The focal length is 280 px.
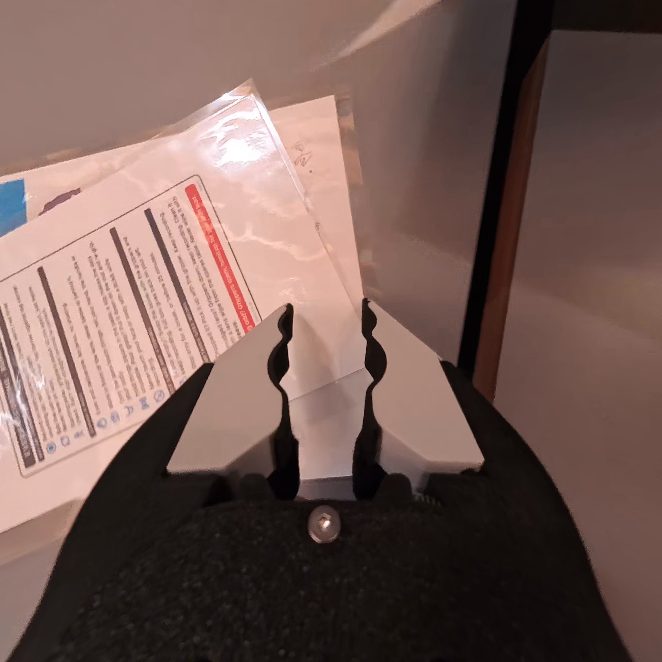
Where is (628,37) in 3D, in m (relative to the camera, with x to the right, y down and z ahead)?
(0.161, -0.160, 0.151)

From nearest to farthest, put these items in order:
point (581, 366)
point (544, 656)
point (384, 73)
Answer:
point (544, 656) < point (581, 366) < point (384, 73)

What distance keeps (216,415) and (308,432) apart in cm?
8.8

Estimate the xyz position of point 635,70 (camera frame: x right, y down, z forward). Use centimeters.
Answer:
(16.4, -14.0, 14.9)

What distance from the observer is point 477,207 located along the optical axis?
153 millimetres

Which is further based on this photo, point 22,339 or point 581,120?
point 22,339

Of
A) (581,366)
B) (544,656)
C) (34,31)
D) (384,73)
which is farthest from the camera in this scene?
(34,31)

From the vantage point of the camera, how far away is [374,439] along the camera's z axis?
0.07 metres

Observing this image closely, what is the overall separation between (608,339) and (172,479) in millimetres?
193

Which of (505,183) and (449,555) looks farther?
(505,183)

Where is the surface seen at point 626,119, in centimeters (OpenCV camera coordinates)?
(15.7, -11.2, 14.7)

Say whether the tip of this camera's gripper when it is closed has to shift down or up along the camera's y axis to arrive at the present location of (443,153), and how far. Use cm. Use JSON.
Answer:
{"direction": "up", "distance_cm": 8.7}

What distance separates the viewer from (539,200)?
0.491 feet

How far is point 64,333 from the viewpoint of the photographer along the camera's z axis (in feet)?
0.58

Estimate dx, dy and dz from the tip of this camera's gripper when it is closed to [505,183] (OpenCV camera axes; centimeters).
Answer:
(9.7, -6.8, 0.3)

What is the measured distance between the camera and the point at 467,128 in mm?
158

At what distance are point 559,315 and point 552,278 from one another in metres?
0.02

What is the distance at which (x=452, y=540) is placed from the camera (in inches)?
1.88

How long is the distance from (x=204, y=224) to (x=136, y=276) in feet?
0.18

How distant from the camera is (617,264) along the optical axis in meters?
0.14

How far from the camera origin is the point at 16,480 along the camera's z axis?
0.566ft

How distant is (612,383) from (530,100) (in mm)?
161

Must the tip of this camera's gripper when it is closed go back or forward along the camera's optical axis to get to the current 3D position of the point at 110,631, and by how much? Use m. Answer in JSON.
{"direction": "back", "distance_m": 0.114}

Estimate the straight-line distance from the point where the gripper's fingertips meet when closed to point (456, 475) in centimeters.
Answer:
10.6

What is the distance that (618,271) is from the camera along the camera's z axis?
14.2 centimetres

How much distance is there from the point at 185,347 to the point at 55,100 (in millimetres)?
203
